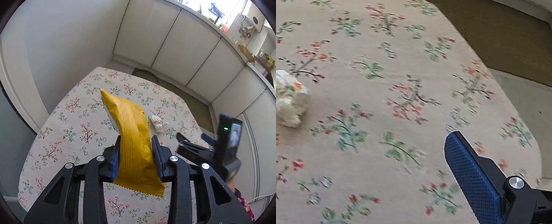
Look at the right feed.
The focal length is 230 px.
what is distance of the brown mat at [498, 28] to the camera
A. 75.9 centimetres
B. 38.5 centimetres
A
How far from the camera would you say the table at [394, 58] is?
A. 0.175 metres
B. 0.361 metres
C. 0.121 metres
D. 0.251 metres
D
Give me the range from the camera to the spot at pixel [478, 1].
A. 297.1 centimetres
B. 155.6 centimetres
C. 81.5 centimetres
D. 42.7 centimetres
C
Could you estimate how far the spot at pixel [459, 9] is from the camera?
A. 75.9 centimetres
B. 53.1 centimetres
A
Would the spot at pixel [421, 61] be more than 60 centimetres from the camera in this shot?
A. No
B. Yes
A
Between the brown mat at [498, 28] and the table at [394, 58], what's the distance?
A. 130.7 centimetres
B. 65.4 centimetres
B
